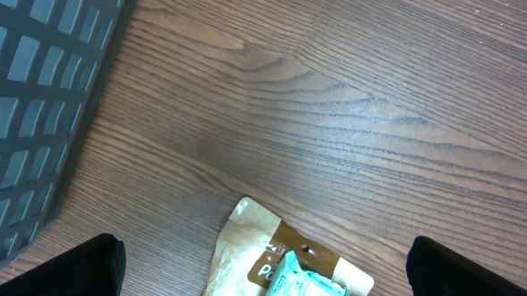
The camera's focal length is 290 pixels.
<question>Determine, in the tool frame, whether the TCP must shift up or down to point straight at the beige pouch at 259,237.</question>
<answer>down</answer>
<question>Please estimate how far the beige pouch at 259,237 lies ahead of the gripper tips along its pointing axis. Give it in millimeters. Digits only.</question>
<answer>133</answer>
